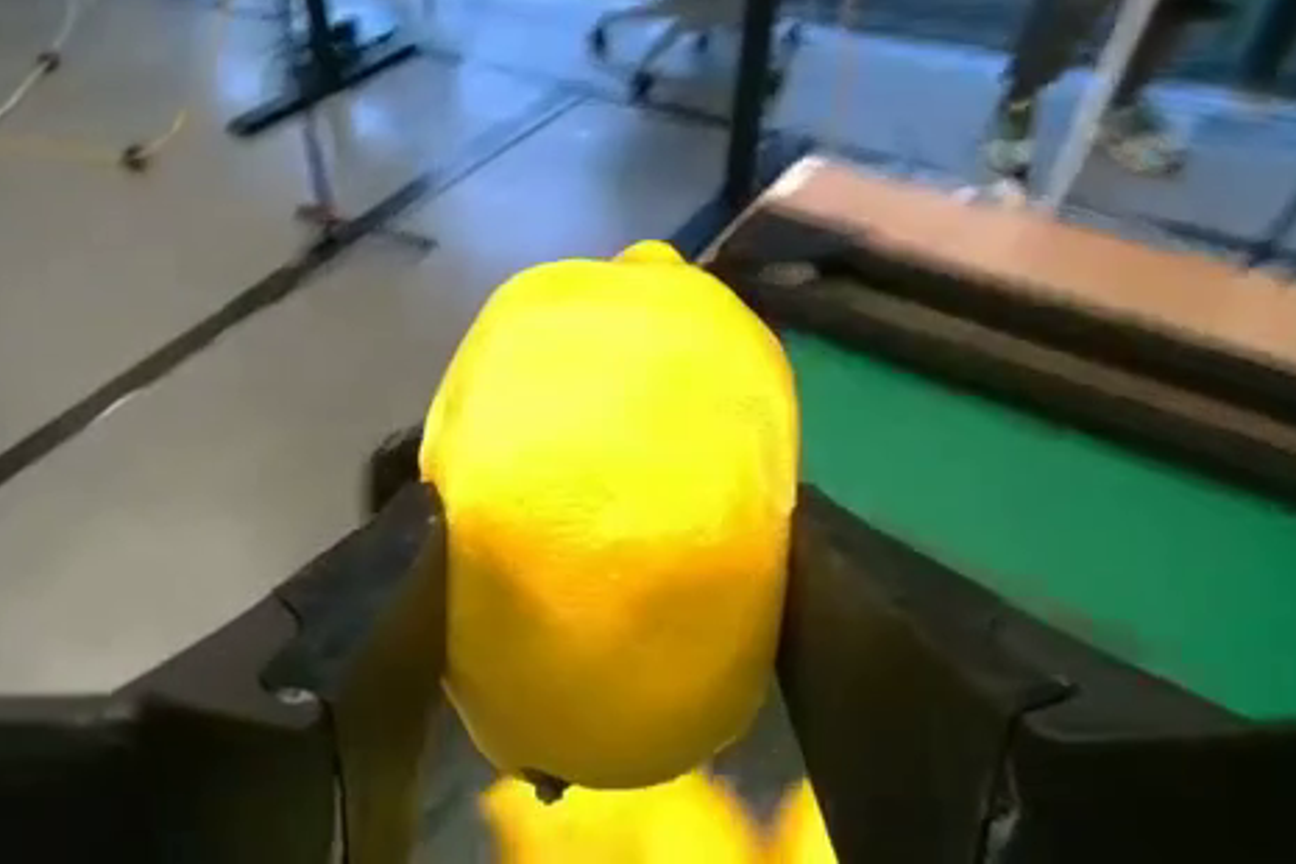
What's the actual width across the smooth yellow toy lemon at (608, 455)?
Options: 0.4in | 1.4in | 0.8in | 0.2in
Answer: 1.4in
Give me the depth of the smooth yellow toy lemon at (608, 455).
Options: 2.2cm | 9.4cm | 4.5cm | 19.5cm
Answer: 9.4cm
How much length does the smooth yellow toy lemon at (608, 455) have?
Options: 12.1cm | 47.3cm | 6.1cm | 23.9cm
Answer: 6.1cm
